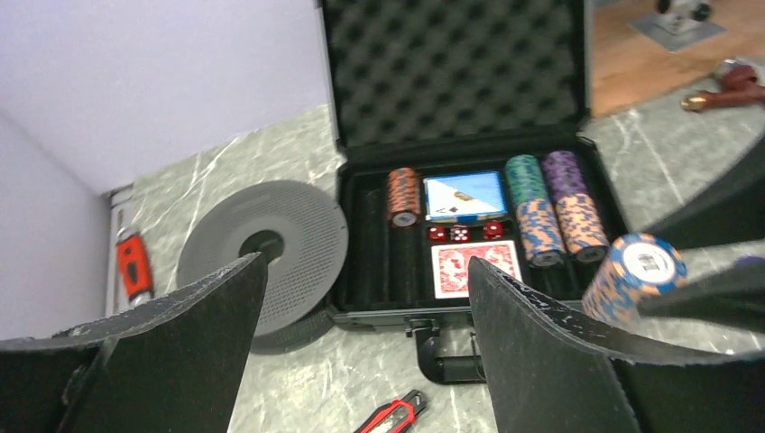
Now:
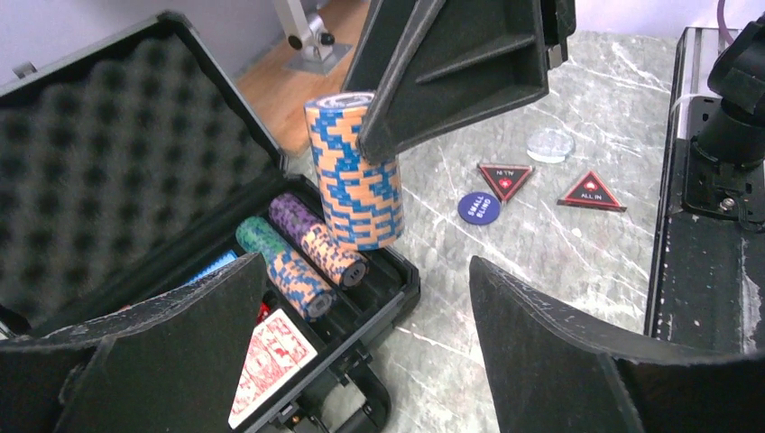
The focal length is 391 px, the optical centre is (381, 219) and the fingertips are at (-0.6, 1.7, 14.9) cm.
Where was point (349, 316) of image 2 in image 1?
[565, 285]
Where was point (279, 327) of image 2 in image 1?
[504, 253]
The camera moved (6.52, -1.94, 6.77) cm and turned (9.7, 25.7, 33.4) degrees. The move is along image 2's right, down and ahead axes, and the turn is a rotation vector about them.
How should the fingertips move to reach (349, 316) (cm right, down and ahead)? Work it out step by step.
Same point in image 1: (565, 285)
Lens distortion: small
With the camera's turn undone = (565, 285) rotated by (-9.7, -25.7, -33.4) degrees = (411, 285)
Parallax in x = 411 − 349 = 62 px
Pixels from centre = 411 − 381 = 30 px
Depth = (focal length × move right − pixels from centre × move ahead) ÷ parallax = (391 × 6.52 − 30 × 6.77) ÷ 62 = (2549.32 − 203.1) ÷ 62 = 2346.22 ÷ 62 = 37.8 cm
Right of the camera = (x − centre x) × depth ÷ focal length = (349 − 381) × 37.8 ÷ 391 = -3.1 cm
Down from the camera = (y − centre y) × depth ÷ focal length = (316 − 219) × 37.8 ÷ 391 = 9.4 cm
From the fingertips = (right, down, depth) − fingertips = (-3.1, 9.4, 37.8) − (-0.6, 1.7, 14.9) = (-2.5, 7.7, 22.9) cm
Between the fingers? no
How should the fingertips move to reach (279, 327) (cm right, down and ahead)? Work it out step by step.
Same point in image 1: (504, 253)
Lens distortion: small
With the camera's turn undone = (504, 253) rotated by (-9.7, -25.7, -33.4) degrees = (352, 293)
Parallax in x = 352 − 279 = 73 px
Pixels from centre = 352 − 381 = -29 px
Depth = (focal length × move right − pixels from centre × move ahead) ÷ parallax = (391 × 6.52 − (-29) × 6.77) ÷ 73 = (2549.32 − (-196.33)) ÷ 73 = 2745.65 ÷ 73 = 37.6 cm
Right of the camera = (x − centre x) × depth ÷ focal length = (279 − 381) × 37.6 ÷ 391 = -9.8 cm
Down from the camera = (y − centre y) × depth ÷ focal length = (327 − 219) × 37.6 ÷ 391 = 10.4 cm
From the fingertips = (right, down, depth) − fingertips = (-9.8, 10.4, 37.6) − (-0.6, 1.7, 14.9) = (-9.2, 8.7, 22.7) cm
Between the fingers? no
